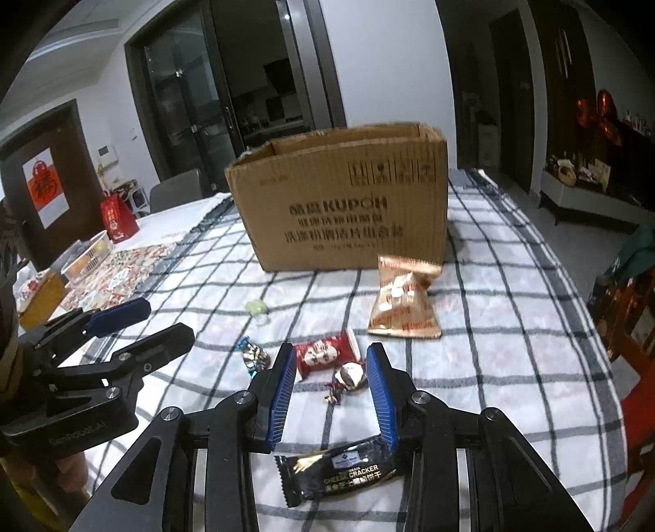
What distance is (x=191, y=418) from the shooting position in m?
0.07

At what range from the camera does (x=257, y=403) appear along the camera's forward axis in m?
0.08

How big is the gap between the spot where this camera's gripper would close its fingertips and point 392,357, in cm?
9.4

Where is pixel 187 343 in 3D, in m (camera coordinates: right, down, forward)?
(-0.082, 0.035, 0.125)

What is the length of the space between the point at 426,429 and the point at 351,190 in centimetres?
21.3

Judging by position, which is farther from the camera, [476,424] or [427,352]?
[427,352]

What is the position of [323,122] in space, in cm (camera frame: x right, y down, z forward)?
(-4.8, -95.5, 129.2)

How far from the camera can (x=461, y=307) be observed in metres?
0.23

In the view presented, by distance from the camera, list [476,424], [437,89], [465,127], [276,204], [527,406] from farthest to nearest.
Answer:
[465,127] > [437,89] > [276,204] > [527,406] > [476,424]

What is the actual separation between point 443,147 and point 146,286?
506mm

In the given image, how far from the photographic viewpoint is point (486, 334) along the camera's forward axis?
0.641ft

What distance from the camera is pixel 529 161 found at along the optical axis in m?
1.75

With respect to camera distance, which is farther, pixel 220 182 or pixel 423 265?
pixel 220 182

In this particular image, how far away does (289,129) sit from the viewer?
2.91 m

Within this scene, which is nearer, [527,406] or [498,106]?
[527,406]

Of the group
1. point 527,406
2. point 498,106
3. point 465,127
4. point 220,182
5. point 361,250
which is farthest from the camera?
point 465,127

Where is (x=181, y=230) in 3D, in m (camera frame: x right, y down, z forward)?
(-0.392, -0.135, 0.571)

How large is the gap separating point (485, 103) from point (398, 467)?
12.200 ft

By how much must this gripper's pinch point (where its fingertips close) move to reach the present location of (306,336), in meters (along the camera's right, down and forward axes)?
(-0.025, 0.016, 0.109)

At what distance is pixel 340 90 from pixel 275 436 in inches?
55.80

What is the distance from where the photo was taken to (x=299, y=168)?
22.3 centimetres

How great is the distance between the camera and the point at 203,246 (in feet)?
1.48

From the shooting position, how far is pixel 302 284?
0.30 m

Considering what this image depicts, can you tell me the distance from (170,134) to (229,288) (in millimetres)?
1948

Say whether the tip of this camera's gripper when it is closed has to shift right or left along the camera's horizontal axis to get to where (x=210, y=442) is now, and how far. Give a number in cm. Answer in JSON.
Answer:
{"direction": "left", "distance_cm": 3.5}

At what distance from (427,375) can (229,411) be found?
16.1 cm

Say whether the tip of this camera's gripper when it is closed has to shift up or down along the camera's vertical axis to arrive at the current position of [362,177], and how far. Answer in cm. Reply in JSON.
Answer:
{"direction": "up", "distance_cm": 13.4}
